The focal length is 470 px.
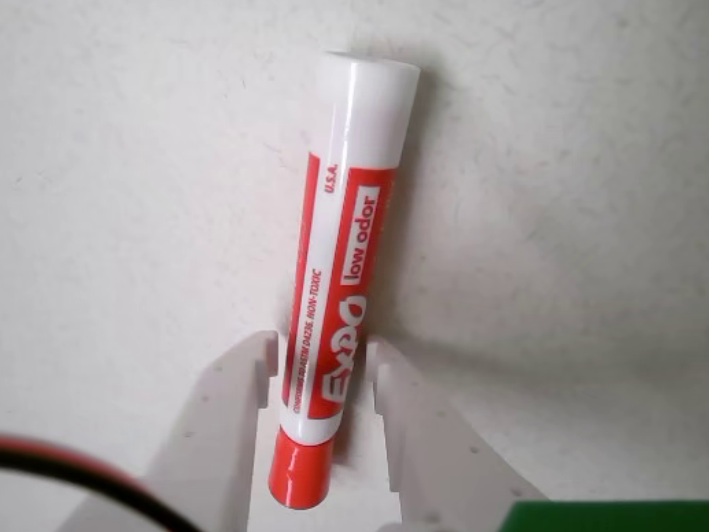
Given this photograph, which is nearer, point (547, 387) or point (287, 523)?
point (547, 387)

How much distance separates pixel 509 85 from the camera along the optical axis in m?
0.087

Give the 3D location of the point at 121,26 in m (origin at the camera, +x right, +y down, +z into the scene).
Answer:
(-0.044, -0.045, 0.090)

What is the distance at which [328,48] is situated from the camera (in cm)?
8.8

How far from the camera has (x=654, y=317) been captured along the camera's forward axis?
4.03 inches

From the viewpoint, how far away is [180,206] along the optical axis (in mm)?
105

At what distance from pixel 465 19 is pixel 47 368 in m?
0.137

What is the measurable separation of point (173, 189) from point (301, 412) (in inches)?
2.25

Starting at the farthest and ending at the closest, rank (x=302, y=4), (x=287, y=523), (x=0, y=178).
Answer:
(x=287, y=523) > (x=0, y=178) > (x=302, y=4)

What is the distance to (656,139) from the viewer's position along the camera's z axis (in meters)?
0.088

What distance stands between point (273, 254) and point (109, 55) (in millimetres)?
50

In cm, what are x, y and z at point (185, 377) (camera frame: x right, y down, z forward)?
(-4.6, 3.1, 12.8)

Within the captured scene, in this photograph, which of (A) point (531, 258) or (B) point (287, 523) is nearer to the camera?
(A) point (531, 258)

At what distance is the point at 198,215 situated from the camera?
0.106 metres

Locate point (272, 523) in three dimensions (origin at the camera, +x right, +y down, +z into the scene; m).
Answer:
(-0.027, 0.084, 0.152)

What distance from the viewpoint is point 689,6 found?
0.079 m

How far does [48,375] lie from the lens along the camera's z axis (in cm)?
13.4

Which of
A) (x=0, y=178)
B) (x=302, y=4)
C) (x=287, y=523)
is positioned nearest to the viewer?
(x=302, y=4)

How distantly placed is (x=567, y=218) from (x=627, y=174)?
0.041 feet

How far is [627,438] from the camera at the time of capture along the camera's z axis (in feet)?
0.384

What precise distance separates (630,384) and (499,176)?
59 mm

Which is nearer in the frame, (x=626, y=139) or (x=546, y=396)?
(x=626, y=139)

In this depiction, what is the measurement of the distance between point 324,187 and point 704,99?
67mm
